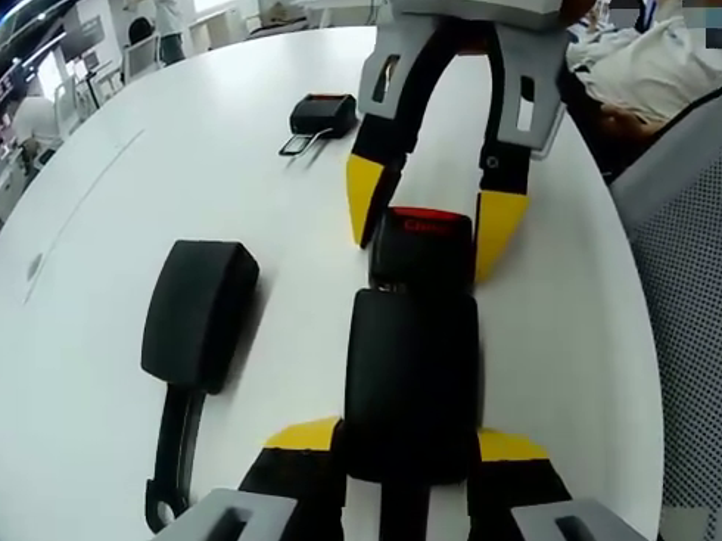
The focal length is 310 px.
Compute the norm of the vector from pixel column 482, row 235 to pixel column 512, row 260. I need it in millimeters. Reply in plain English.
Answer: It comes to 38 millimeters.
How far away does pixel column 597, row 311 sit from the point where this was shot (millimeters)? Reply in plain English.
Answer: Maybe 138 millimeters.
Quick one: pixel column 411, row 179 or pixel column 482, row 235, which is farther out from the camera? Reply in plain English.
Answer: Probably pixel column 411, row 179.
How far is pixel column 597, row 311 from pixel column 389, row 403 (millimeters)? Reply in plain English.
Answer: I'd say 131 millimeters.
